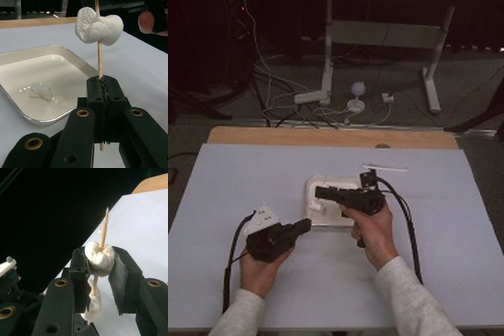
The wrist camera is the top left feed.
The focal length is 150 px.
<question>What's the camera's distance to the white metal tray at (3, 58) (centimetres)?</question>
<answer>24.6cm, roughly.</answer>
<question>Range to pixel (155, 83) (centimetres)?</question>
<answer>The camera is 32.8cm from pixel (155, 83).</answer>
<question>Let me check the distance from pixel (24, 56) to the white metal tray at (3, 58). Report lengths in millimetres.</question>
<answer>That's roughly 34mm.</answer>
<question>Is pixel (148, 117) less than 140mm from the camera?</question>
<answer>yep</answer>
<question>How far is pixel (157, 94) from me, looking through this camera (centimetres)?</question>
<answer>It's about 29.8cm away.</answer>
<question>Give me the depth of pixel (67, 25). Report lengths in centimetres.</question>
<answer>Maybe 46.4cm.</answer>
